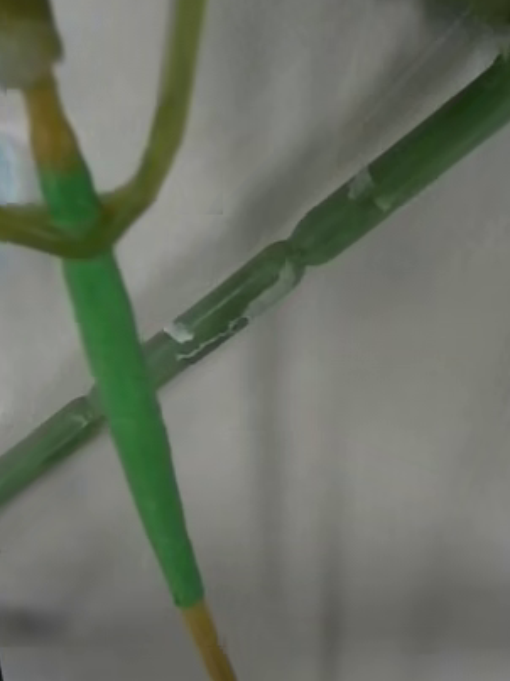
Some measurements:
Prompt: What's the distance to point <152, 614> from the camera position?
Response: 115 mm

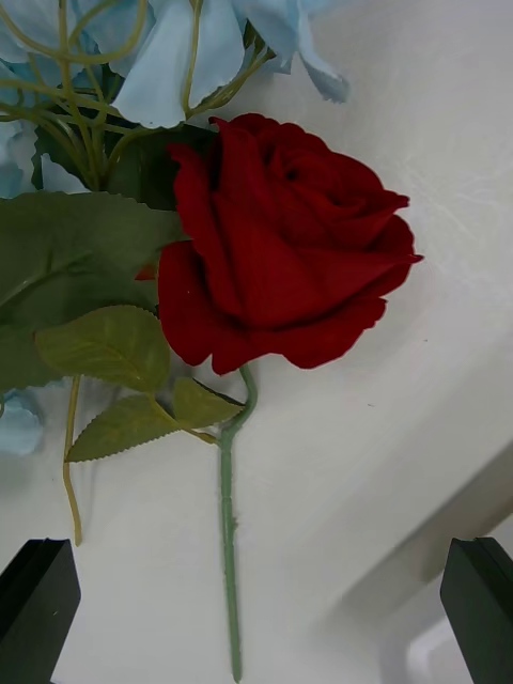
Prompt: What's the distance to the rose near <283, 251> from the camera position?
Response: 128 mm

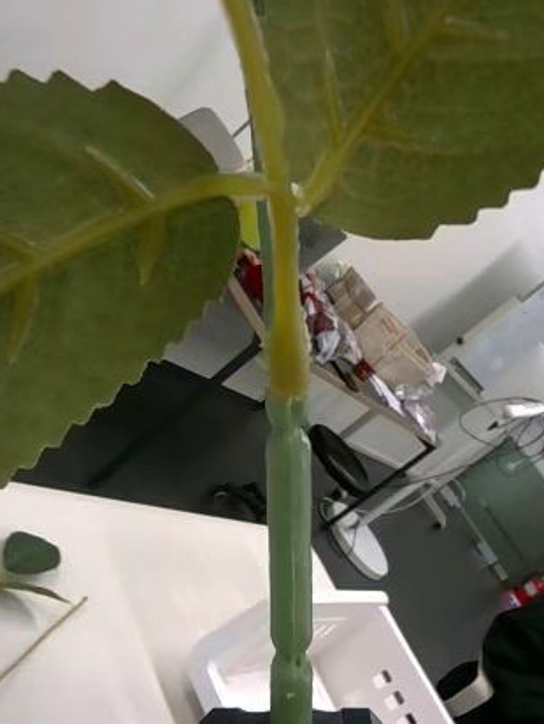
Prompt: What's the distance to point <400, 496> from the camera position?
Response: 3866 mm

